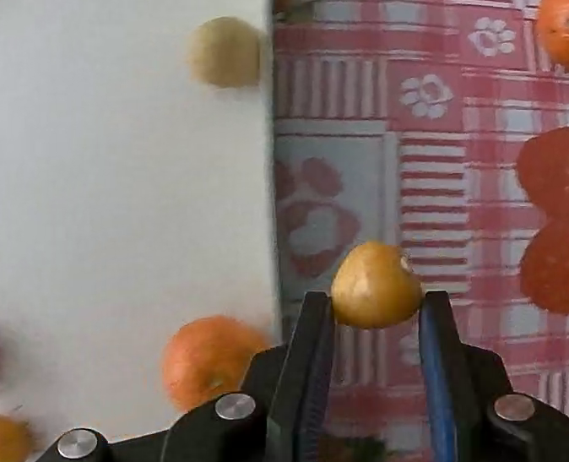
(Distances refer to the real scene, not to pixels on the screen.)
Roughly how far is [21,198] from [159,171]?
6.5 centimetres

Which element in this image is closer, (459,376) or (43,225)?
(459,376)

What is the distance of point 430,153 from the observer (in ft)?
0.63

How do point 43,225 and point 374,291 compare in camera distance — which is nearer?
point 374,291

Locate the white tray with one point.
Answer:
(273, 102)

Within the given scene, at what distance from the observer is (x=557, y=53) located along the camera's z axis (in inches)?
6.88

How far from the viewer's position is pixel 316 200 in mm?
196

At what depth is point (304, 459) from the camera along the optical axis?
7.6 cm

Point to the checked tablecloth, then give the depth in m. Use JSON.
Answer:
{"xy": [540, 102], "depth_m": 0.191}

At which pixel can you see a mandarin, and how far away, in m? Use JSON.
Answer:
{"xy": [214, 361], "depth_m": 0.163}

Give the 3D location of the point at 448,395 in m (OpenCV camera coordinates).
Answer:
(0.026, 0.028, 0.080)

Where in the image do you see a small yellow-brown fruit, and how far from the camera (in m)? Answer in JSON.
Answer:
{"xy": [376, 285], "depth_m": 0.115}

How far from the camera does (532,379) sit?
0.18m

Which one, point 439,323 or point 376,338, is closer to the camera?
point 439,323

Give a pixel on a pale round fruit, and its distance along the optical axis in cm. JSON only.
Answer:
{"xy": [224, 52], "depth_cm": 17.9}

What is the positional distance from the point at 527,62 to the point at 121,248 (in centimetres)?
18.2

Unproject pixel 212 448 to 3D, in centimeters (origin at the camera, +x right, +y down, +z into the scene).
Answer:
(-1.2, 3.2, 7.2)

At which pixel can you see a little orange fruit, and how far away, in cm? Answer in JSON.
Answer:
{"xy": [5, 441], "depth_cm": 18.0}

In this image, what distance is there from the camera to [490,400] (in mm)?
79

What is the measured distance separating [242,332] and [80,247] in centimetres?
7.8

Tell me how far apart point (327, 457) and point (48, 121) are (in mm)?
176

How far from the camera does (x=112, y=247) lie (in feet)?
0.65

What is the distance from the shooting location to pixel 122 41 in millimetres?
205
